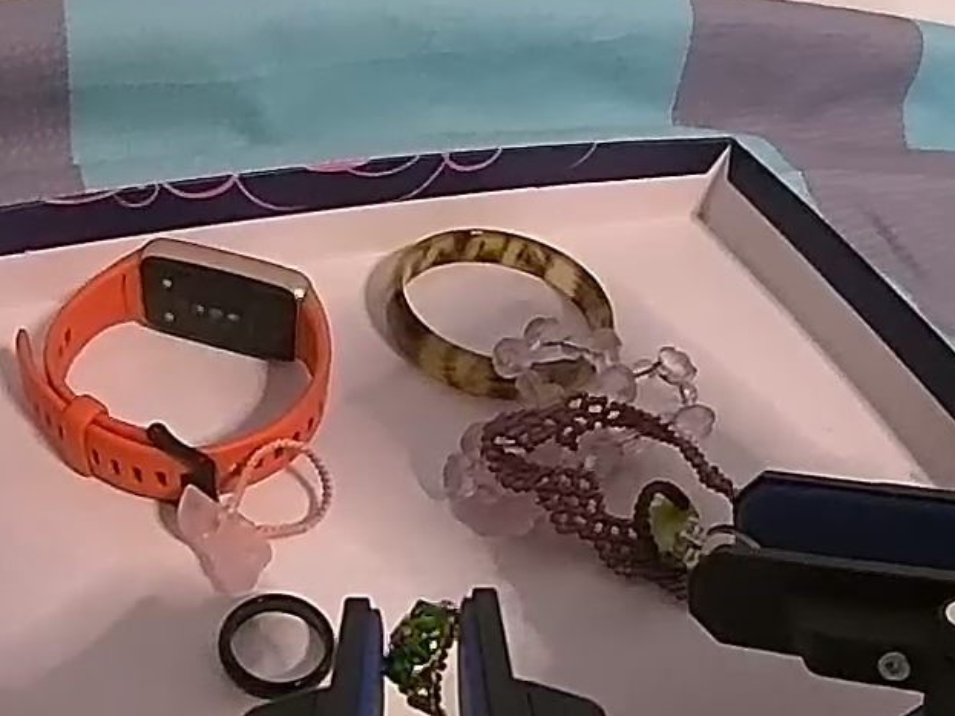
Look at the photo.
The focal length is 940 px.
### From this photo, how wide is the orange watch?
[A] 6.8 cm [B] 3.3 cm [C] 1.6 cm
[A]

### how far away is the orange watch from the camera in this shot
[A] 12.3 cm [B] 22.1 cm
[B]

